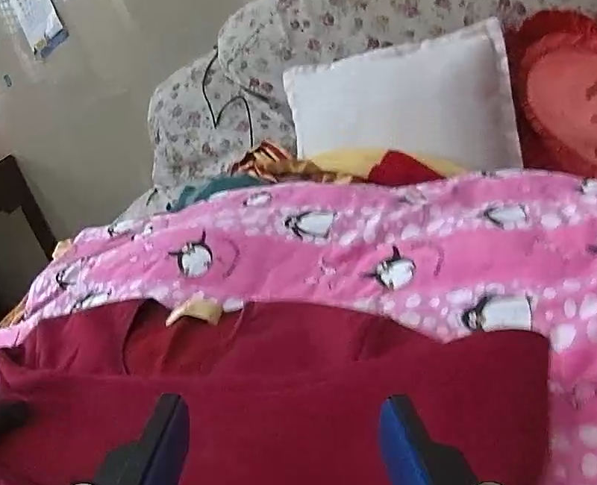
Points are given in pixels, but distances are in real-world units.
Compute the norm of the vector from point <293, 101> to point <187, 23>. Roughly is fine.
56cm
Point <496, 307> to point <333, 331>, how far? Roughly is fine.
11cm
Give me the range from the camera to point <496, 307>. Roughly is fine.
29cm
86cm — is point <4, 86> closer than that to the camera?
no
What depth does the camera see point <385, 81> at? Roughly is fine.
72cm
Quick one: depth of point <333, 331>? Roughly is fine.
28cm
Could you estimate how far point <187, 23> is from the camera? Roughly is fine.
115cm
Point <293, 101> is how far from the camera? Roughly is fine.
83cm
